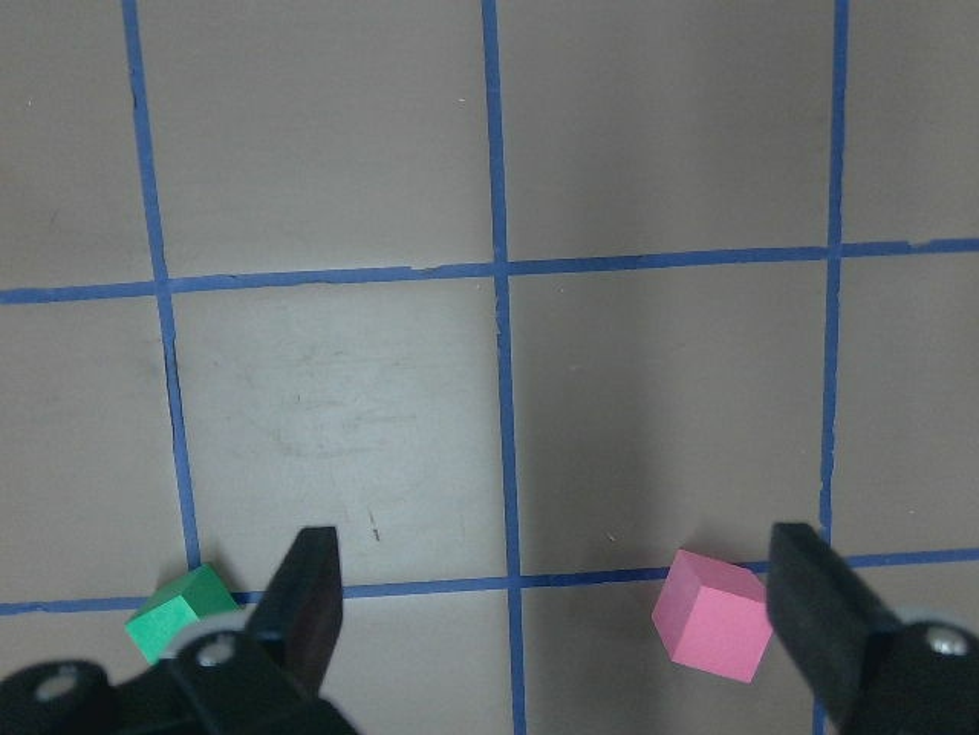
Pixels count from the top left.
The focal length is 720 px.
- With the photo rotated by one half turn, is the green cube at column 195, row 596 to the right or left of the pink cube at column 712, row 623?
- right
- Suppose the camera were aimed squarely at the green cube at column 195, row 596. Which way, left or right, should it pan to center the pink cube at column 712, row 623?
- right
